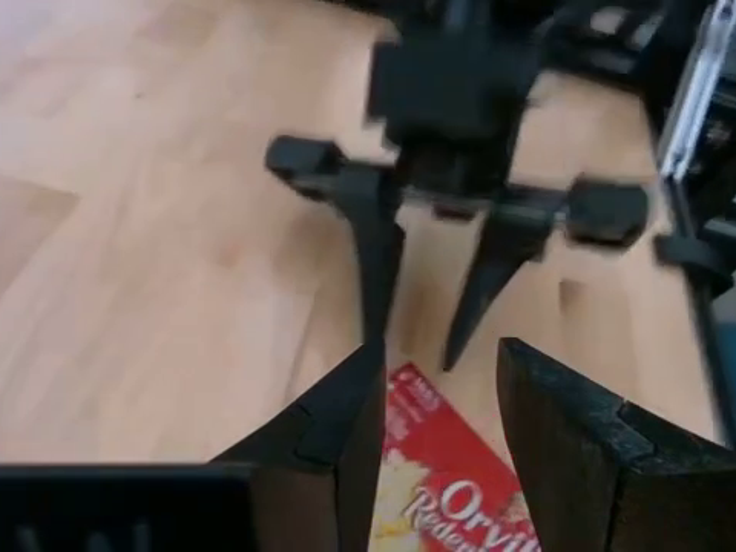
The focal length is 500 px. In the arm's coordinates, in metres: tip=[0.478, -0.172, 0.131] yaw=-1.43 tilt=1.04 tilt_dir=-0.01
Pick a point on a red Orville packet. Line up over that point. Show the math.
Red Orville packet: at (450, 506)
Where the gripper would land: (348, 512)
Error right in the picture: about 0.039 m
Error up in the picture: about 0.000 m
Picture right, in the arm's axes = (cos(yaw), sin(yaw)) = (cos(-1.43), sin(-1.43)) = (0.140, -0.990)
Picture up, in the arm's axes = (-sin(yaw), cos(yaw)) = (0.990, 0.140)
Move = error right * picture right + error up * picture up = 0.039 * (0.140, -0.990) + 0.000 * (0.990, 0.140) = (0.005, -0.039) m
Goal = tip + move = (0.478, -0.172) + (0.005, -0.039) = (0.483, -0.211) m
Length of the move = sqrt(0.005^2 + (-0.039)^2) = 0.039 m
Lined up already (within 0.02 m)? 0.039 >= 0.02, so no
